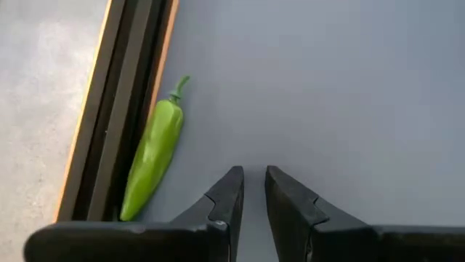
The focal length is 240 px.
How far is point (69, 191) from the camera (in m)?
0.091
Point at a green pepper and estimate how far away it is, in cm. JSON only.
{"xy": [158, 141], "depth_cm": 10.0}
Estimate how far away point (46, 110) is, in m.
0.108
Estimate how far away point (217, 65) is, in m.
0.113
